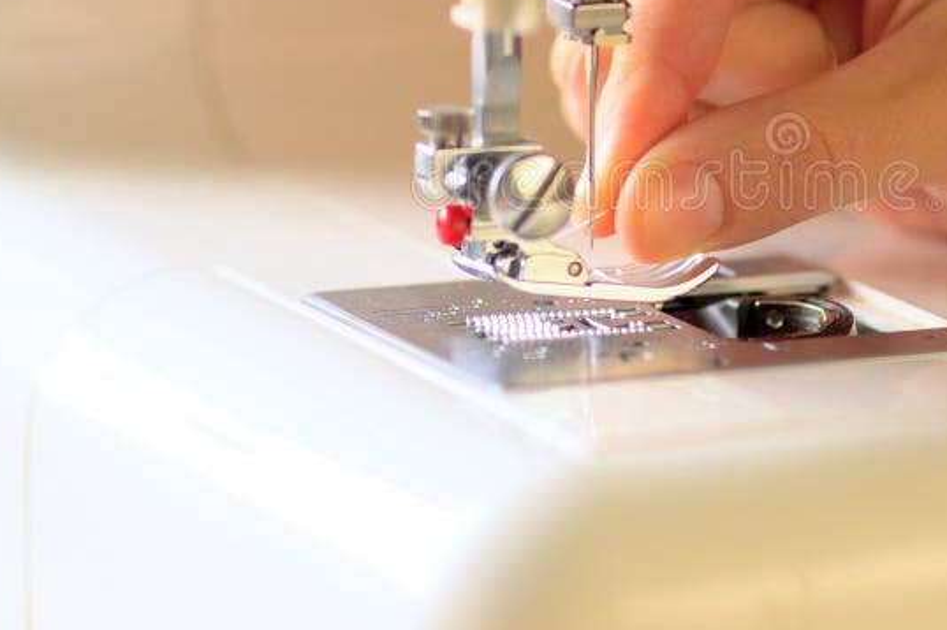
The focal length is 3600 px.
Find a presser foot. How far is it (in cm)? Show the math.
Location: (576, 275)
Edge pixels: (453, 261), (703, 282)
Size in pixels = √((703 − 453)² + (282 − 261)²) = 251 px
True size ≈ 3.2 cm
Distance from the camera = focal length × true size / size in pixels = 3600 × 3.2 / 251 = 45.9 cm
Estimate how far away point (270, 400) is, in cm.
44.4
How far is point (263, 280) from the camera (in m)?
0.49
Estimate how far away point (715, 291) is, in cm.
49.8
